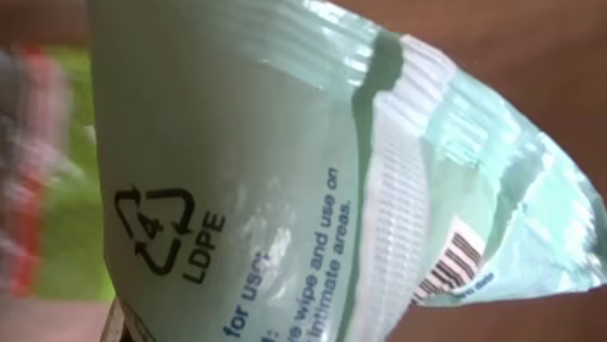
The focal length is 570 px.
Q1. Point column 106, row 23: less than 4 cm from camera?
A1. No.

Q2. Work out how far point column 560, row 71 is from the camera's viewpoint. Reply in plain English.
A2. The range from the camera to point column 560, row 71 is 40.3 cm.

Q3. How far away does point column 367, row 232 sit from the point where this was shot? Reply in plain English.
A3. Along the camera's viewing axis, point column 367, row 232 is 6.9 cm out.

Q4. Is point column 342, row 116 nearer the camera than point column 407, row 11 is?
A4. Yes.

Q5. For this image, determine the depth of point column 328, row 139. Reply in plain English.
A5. The range from the camera to point column 328, row 139 is 7.1 cm.

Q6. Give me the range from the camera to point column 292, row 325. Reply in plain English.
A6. From the viewpoint of this photo, point column 292, row 325 is 6.3 cm away.

